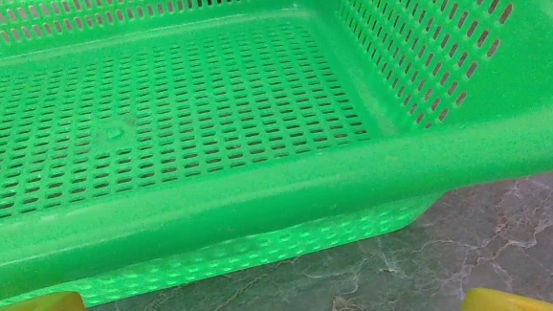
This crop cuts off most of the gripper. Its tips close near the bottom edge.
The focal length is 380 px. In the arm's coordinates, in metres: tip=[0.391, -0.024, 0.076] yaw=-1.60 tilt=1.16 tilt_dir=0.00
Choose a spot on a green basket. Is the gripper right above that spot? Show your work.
Green basket: at (249, 181)
Going straight down, the gripper lands at: (272, 307)
Gap right in the picture ≈ -0.001 m
Gap up in the picture ≈ 0.010 m
Picture right, in the arm's axes = (cos(yaw), sin(yaw)) = (cos(-1.60), sin(-1.60)) = (-0.029, -1.000)
Picture up, in the arm's axes = (-sin(yaw), cos(yaw)) = (1.000, -0.029)
Move = gap right * picture right + gap up * picture up = -0.001 * (-0.029, -1.000) + 0.010 * (1.000, -0.029) = (0.010, 0.001) m
Target = tip + move = (0.391, -0.024) + (0.010, 0.001) = (0.401, -0.023) m
Length of the move = sqrt(0.010^2 + 0.001^2) = 0.010 m
Lined up (within 0.02 m)? 0.010 < 0.02, so yes
